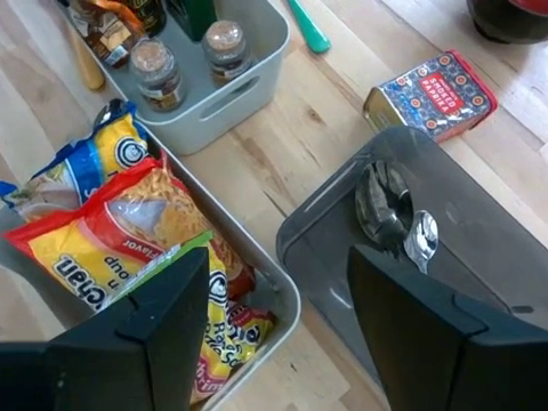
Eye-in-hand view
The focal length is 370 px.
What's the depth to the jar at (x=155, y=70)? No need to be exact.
30cm, roughly.

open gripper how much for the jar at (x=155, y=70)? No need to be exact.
About 3cm, judging by the image.

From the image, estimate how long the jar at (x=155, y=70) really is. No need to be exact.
About 6cm, I think.

